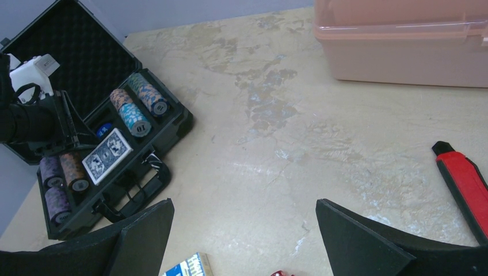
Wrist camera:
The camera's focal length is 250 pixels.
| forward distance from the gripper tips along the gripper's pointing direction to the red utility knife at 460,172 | 3.8 inches |
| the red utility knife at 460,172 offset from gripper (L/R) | 9.6 inches to the right |
